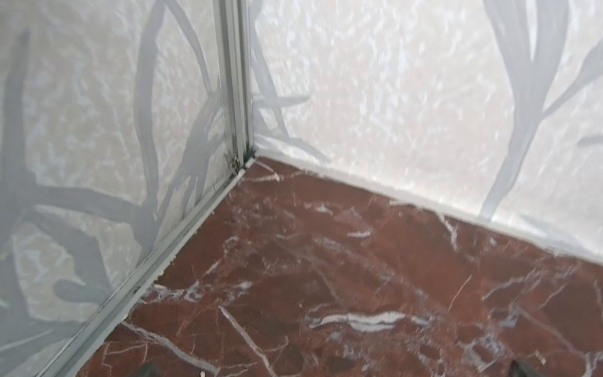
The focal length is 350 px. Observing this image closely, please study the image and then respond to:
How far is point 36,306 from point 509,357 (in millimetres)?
450

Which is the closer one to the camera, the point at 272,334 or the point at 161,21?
the point at 272,334

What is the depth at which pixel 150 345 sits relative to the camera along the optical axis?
1.085 feet

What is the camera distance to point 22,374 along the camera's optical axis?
0.343 meters

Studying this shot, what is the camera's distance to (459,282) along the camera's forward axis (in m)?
0.387

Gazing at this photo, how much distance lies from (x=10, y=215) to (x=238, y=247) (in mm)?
200

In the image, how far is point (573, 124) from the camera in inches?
14.84

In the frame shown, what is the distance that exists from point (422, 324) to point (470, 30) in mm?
304

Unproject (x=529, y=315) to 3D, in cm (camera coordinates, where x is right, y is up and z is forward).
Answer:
(25.1, -13.1, 36.0)

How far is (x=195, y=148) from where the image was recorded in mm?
493

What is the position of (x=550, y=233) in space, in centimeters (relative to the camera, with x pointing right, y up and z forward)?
(35.4, -6.0, 45.9)

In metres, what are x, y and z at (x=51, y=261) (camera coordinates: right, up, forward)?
(-0.226, -0.062, 0.340)

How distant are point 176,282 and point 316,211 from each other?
0.597 ft

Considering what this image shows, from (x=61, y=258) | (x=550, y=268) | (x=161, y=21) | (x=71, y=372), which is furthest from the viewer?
(x=550, y=268)

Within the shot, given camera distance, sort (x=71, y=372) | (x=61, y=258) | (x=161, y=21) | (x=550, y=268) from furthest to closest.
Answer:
(x=550, y=268) > (x=161, y=21) > (x=61, y=258) > (x=71, y=372)

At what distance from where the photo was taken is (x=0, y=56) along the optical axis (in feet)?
0.849

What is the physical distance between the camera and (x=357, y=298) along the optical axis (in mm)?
370

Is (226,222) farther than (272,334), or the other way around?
(226,222)

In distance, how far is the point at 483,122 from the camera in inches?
16.39

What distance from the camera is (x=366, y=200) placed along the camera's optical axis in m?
0.478

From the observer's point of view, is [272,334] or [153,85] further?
[153,85]

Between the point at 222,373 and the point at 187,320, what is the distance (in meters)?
0.062

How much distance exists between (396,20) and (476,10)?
0.086 m
